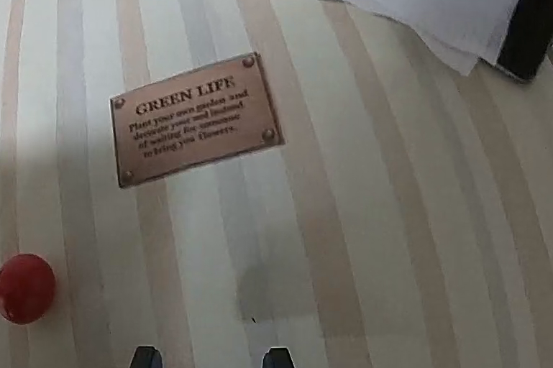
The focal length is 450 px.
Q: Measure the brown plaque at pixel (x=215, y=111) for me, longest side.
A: 7.3 cm
